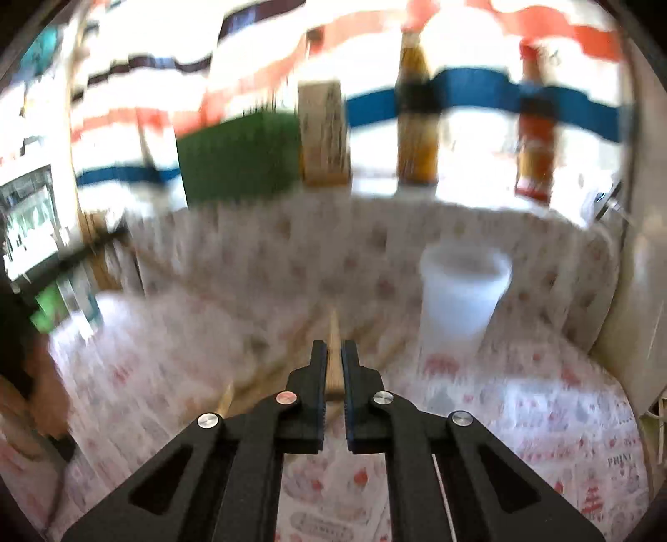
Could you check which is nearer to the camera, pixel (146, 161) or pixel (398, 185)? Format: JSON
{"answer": "pixel (398, 185)"}

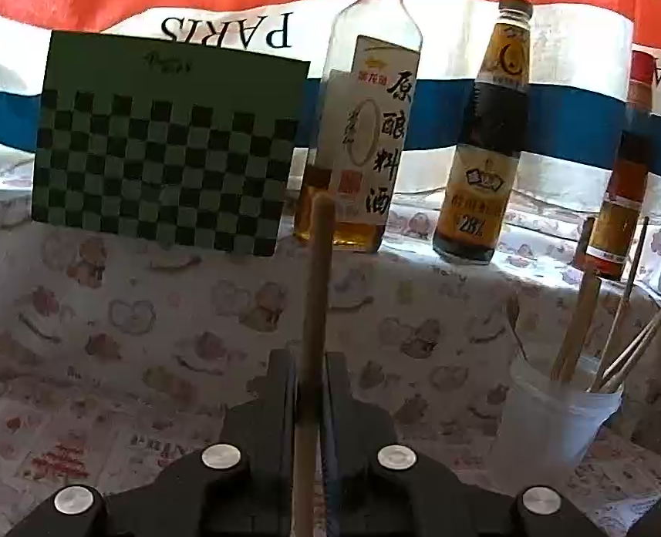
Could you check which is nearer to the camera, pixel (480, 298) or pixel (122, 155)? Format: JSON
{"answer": "pixel (122, 155)"}

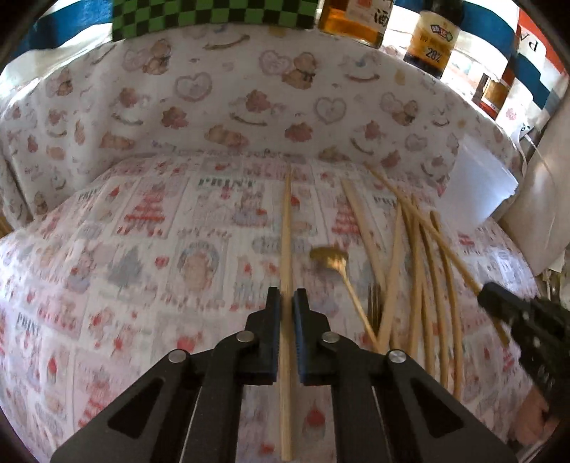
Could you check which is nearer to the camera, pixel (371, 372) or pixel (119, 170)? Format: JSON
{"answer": "pixel (371, 372)"}

